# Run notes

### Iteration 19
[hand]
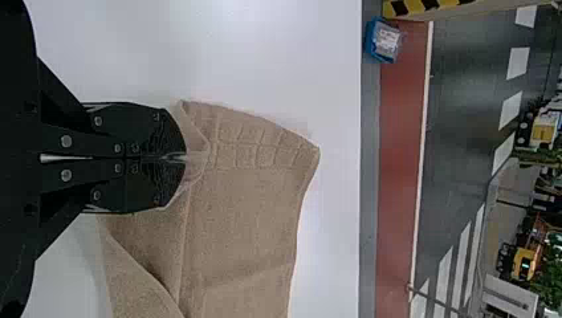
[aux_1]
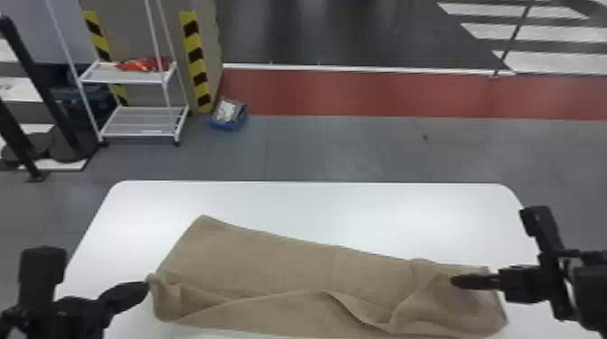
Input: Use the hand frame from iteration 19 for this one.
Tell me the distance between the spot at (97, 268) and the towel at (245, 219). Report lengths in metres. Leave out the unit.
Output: 0.17

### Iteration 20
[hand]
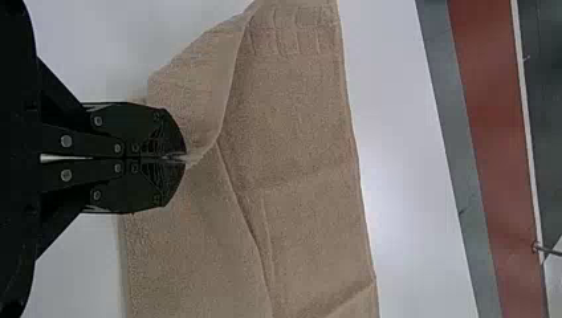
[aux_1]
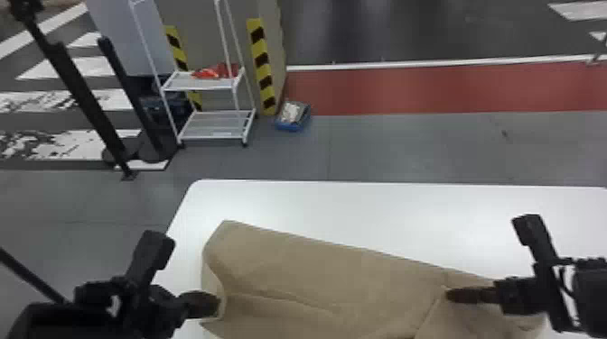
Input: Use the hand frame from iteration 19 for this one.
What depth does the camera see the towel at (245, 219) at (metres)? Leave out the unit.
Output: 0.38
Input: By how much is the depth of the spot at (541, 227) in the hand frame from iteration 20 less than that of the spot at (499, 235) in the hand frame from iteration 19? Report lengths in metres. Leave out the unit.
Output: 4.05
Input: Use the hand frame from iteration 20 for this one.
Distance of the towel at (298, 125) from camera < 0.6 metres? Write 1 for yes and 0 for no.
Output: 1
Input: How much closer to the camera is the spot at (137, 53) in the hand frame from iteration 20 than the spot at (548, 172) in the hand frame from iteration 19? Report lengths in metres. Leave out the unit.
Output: 7.59
